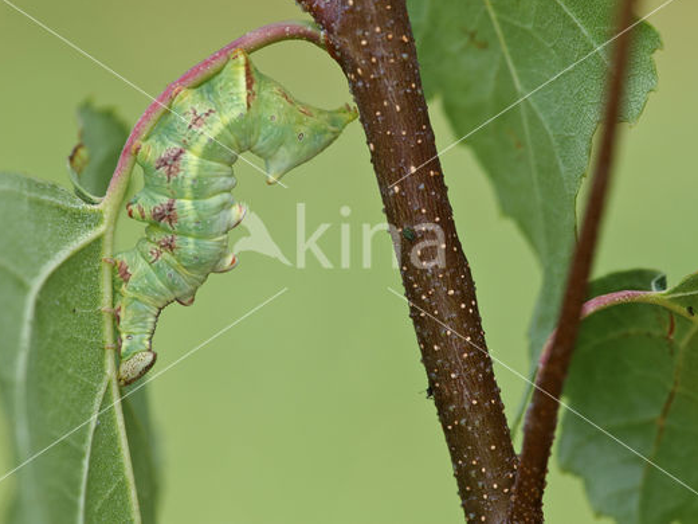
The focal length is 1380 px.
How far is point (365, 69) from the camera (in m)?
0.091
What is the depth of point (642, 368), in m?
0.110
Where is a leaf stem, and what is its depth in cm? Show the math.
Location: (192, 81)
Edge pixels: (101, 204), (310, 22)
Size in pixels = sqrt((310 - 101)^2 + (204 - 22)^2) = 277 px
Physical size: about 1.9 cm
Distance from the camera = focal length * physical size / size in pixels = 1380 * 1.9 / 277 = 9.5 cm
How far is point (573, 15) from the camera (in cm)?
9.8
